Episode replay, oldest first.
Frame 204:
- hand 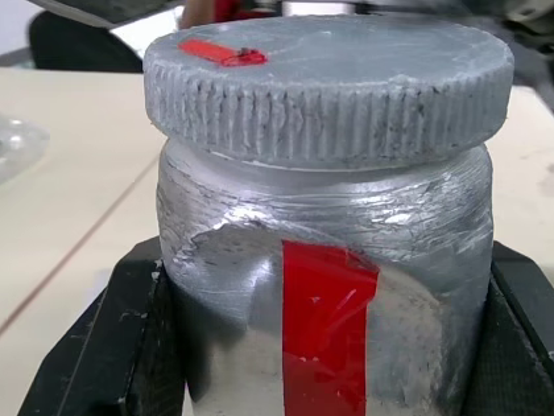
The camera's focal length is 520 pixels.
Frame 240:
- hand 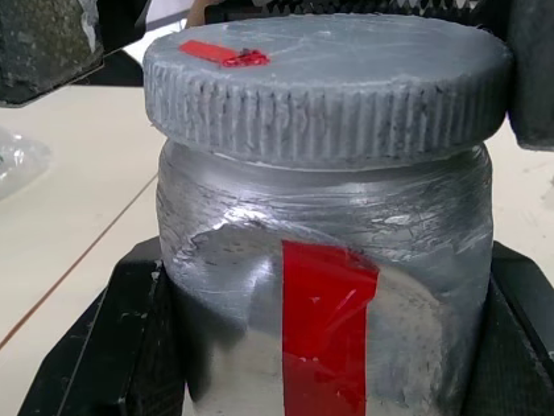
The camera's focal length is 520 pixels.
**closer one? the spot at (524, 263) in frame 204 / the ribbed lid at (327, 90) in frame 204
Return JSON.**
{"estimate": "ribbed lid at (327, 90) in frame 204"}

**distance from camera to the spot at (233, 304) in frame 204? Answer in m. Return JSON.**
{"estimate_m": 0.068}

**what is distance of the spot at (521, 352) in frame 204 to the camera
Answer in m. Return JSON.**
{"estimate_m": 0.066}

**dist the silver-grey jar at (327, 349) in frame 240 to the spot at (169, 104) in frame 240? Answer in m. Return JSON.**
{"estimate_m": 0.036}

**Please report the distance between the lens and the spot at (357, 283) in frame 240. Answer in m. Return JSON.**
{"estimate_m": 0.062}

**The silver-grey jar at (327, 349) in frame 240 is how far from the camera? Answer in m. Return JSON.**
{"estimate_m": 0.065}

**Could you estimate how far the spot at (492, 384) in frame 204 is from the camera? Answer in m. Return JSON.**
{"estimate_m": 0.073}

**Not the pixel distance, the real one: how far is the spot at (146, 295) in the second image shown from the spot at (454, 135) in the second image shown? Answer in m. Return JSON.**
{"estimate_m": 0.045}

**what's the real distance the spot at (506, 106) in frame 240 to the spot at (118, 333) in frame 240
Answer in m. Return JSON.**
{"estimate_m": 0.055}

